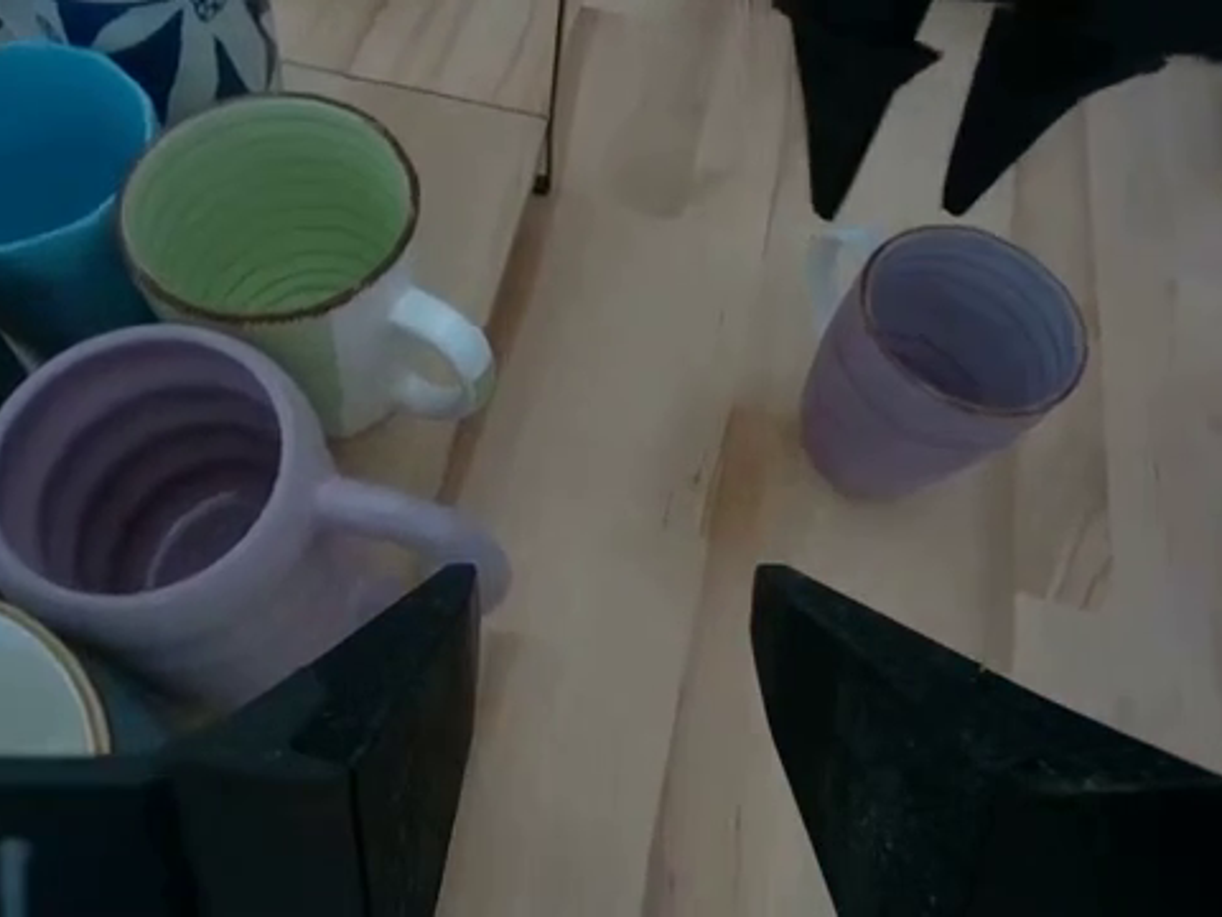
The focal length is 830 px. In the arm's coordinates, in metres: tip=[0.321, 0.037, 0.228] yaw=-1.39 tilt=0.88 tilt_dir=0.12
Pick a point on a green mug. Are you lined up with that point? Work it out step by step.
Green mug: at (273, 215)
Where the gripper would land, going straight down: (537, 827)
Offset right in the picture: about -0.096 m
Offset up in the picture: about 0.170 m
Picture right, in the arm's axes = (cos(yaw), sin(yaw)) = (cos(-1.39), sin(-1.39)) = (0.180, -0.984)
Picture up, in the arm's axes = (-sin(yaw), cos(yaw)) = (0.984, 0.180)
Move = offset right * picture right + offset up * picture up = -0.096 * (0.180, -0.984) + 0.170 * (0.984, 0.180) = (0.150, 0.125) m
Target = tip + move = (0.321, 0.037) + (0.150, 0.125) = (0.471, 0.162) m
Distance to move = sqrt(0.150^2 + 0.125^2) = 0.195 m
Lined up (within 0.02 m)? 0.195 >= 0.02, so no
